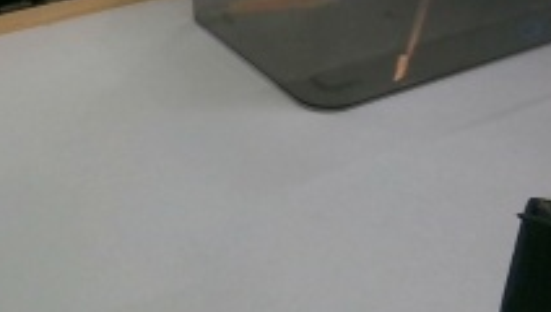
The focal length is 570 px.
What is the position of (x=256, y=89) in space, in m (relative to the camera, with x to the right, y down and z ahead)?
(-0.012, -0.037, 0.326)

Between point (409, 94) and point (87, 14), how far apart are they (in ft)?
0.81

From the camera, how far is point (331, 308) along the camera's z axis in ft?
0.67

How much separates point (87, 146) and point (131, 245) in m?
0.08

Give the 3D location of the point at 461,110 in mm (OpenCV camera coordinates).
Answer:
(92, -22, 311)

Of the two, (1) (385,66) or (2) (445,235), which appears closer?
(2) (445,235)

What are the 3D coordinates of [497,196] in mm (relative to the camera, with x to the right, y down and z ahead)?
(91, 18, 255)

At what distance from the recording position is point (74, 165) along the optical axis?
0.27 meters

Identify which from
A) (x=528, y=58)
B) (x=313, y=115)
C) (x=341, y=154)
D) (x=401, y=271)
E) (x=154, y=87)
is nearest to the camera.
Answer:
(x=401, y=271)

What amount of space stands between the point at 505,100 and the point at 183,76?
0.17 meters

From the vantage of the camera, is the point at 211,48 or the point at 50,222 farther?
the point at 211,48

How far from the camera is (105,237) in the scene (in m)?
0.23

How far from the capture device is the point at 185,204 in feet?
0.81

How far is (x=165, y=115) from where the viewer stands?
0.30 m

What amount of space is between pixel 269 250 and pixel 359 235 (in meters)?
0.04

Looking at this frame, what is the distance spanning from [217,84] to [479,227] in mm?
163

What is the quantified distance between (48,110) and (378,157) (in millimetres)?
181

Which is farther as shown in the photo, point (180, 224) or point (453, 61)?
point (453, 61)

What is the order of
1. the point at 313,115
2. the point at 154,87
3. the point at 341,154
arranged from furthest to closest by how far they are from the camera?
the point at 154,87 > the point at 313,115 > the point at 341,154

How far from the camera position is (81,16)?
1.364 ft

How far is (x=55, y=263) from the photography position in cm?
21.4

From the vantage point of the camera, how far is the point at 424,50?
1.037 ft

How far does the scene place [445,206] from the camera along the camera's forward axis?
0.817 feet
